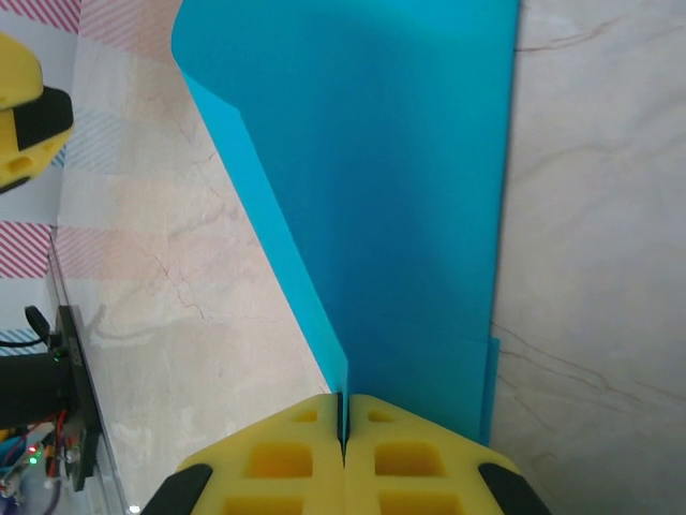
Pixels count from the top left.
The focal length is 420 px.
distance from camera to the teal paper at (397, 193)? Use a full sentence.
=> The estimated depth of the teal paper at (397, 193) from the camera is 8.8 cm.
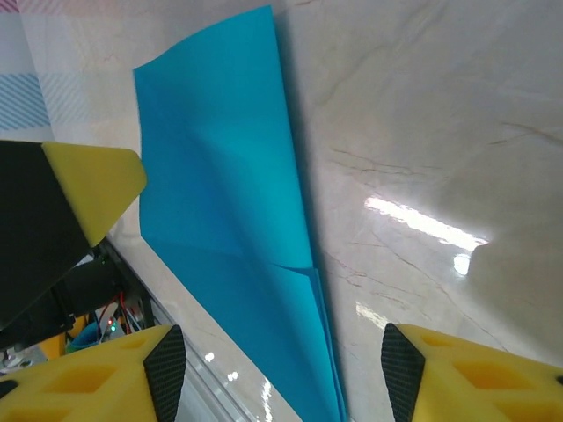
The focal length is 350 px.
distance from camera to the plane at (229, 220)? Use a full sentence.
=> The estimated depth of the plane at (229, 220) from the camera is 17.2 cm.
